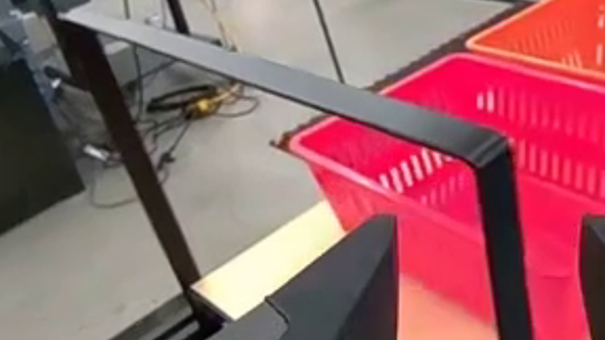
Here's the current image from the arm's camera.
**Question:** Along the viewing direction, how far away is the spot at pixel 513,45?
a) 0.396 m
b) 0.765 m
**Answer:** a)

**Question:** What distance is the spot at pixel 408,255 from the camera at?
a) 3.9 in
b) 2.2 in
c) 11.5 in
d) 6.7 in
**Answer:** c)

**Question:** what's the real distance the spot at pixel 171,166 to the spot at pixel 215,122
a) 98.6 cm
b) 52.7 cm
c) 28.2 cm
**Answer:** c)

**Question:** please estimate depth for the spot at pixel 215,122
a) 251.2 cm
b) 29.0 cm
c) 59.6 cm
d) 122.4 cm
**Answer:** a)

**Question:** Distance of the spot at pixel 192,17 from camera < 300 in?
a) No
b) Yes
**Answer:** b)

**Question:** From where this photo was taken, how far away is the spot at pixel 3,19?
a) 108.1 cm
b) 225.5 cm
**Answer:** b)

